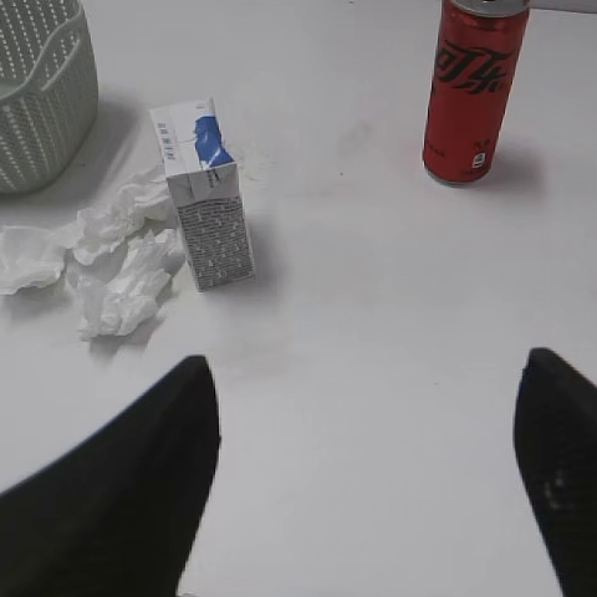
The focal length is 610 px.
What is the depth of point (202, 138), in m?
0.342
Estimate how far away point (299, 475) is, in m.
0.331
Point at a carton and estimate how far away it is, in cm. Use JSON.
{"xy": [204, 195], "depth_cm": 34.1}
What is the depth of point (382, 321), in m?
0.396
